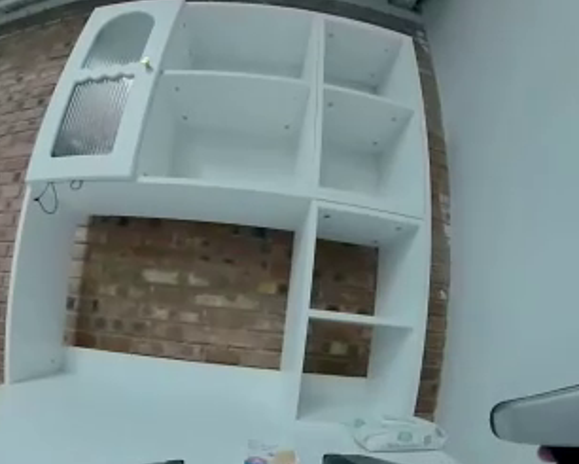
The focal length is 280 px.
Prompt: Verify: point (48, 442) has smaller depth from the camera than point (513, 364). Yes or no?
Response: yes

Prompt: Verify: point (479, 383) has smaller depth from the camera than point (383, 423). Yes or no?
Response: no

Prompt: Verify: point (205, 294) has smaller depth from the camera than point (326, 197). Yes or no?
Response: no

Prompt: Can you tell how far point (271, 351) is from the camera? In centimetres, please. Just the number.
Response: 82.9

